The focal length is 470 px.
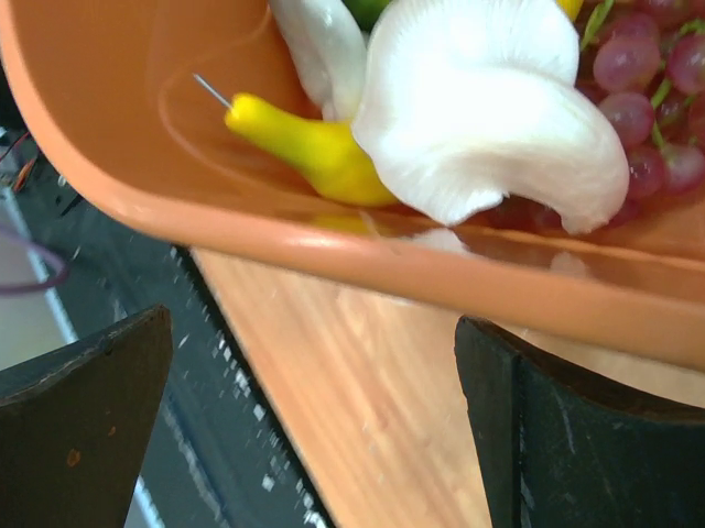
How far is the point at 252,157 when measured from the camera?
0.157 m

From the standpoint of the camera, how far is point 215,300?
0.981 ft

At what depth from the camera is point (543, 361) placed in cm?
10.0

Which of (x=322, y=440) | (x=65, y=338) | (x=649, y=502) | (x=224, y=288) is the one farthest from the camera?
(x=65, y=338)

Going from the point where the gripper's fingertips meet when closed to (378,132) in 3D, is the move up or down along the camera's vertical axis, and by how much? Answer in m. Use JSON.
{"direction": "up", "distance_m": 0.057}

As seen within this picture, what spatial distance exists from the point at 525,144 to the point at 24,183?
1.300 feet

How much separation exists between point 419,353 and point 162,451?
19.6 cm

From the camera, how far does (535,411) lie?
9.0 centimetres

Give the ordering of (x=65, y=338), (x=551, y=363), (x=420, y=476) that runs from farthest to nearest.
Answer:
1. (x=65, y=338)
2. (x=420, y=476)
3. (x=551, y=363)

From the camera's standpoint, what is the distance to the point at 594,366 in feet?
0.700

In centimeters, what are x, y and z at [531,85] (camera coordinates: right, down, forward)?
(4.9, -4.9, 13.2)

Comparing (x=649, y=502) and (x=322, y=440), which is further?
(x=322, y=440)

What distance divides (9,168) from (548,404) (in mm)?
448

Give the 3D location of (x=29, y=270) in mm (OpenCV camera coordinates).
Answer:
(-265, 5, 372)

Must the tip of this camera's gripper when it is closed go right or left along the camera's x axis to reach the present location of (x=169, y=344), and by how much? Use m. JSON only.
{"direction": "left", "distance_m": 0.045}

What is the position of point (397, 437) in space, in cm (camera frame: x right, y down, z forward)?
(2.3, 9.2, 25.1)

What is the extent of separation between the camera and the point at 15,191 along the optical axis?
376mm

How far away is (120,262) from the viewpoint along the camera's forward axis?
1.079ft

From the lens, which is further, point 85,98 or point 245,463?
point 245,463

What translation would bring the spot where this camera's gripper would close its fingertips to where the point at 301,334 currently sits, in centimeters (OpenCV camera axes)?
(-1.7, 2.4, 12.4)

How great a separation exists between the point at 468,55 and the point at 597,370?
15.1cm

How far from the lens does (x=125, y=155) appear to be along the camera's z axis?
11.5 centimetres

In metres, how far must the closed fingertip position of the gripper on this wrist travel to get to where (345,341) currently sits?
0.116

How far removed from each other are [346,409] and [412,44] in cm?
19.1

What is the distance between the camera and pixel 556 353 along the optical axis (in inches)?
8.66

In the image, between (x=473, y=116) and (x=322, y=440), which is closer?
(x=473, y=116)

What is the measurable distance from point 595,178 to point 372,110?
0.068 m
